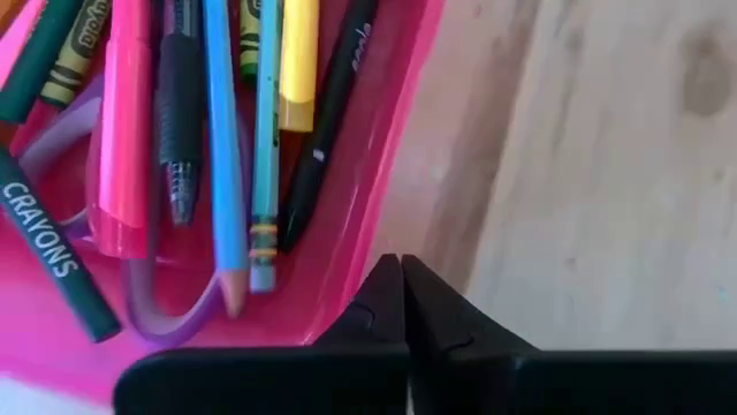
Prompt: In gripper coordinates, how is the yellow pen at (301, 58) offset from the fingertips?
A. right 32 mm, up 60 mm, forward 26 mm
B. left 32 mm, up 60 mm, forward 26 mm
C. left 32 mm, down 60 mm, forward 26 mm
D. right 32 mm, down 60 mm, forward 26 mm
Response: B. left 32 mm, up 60 mm, forward 26 mm

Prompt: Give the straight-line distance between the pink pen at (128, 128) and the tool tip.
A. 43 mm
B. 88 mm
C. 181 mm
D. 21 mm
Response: B. 88 mm

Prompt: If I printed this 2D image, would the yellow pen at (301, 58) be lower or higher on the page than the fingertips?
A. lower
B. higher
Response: B. higher

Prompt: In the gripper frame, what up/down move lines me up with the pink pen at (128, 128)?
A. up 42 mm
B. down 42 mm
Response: A. up 42 mm

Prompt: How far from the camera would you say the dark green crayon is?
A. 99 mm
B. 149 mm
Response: A. 99 mm

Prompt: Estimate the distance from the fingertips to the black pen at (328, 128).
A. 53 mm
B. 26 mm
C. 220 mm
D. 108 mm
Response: A. 53 mm

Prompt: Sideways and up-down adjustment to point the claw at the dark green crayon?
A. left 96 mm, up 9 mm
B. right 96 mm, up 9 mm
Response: A. left 96 mm, up 9 mm

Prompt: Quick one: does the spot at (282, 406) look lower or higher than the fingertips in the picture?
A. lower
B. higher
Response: A. lower

